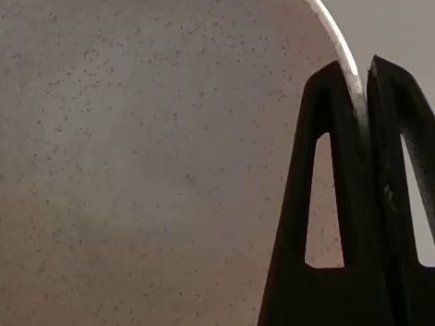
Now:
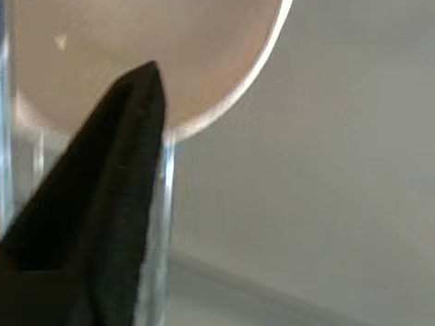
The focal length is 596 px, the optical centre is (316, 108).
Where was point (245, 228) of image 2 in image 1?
hidden
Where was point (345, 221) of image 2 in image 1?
hidden
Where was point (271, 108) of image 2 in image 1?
hidden
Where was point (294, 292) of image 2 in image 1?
out of view
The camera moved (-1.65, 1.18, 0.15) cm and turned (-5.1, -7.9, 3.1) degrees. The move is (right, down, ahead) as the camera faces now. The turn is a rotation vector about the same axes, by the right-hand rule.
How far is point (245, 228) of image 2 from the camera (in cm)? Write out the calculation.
Same point in image 1: hidden, so can't triangulate
Estimated depth ≈ 33.1 cm
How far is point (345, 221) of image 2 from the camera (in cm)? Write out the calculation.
Same point in image 1: hidden, so can't triangulate
Estimated depth ≈ 30.5 cm
